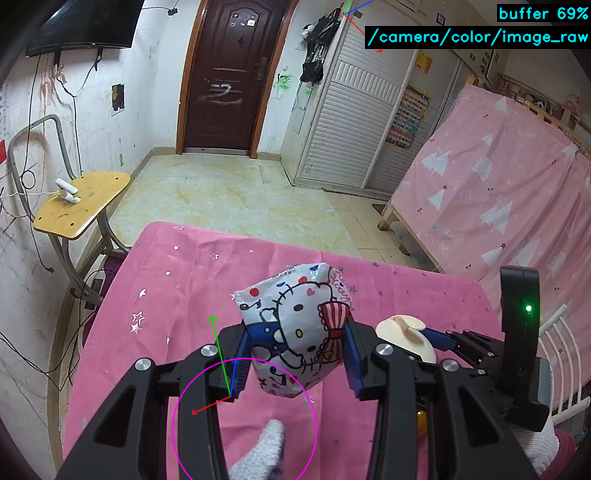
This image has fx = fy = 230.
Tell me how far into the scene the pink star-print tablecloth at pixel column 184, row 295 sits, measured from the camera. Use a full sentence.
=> The camera is 19.1 cm from the pink star-print tablecloth at pixel column 184, row 295.
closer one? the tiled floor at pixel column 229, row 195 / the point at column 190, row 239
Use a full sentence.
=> It looks like the point at column 190, row 239 is nearer.
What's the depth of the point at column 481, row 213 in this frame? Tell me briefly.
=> The depth is 105.9 cm.
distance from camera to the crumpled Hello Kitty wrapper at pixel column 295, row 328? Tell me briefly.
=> Close to 9.8 cm.
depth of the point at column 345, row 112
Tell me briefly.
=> 161.9 cm, roughly.
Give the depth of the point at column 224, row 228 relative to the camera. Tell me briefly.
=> Maybe 140.7 cm.
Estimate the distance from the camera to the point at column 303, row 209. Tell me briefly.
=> Its depth is about 181.0 cm.
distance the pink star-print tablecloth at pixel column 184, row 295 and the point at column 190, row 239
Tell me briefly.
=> My estimate is 7.7 cm.
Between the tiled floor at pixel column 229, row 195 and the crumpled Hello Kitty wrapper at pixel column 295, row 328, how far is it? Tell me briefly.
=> Around 174.8 cm.
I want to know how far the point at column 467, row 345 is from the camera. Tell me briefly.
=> I'd estimate 16.3 cm.
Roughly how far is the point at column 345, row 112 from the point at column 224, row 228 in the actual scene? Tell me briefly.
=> Estimated: 136.3 cm.
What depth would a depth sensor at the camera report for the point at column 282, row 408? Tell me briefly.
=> 14.5 cm or so.
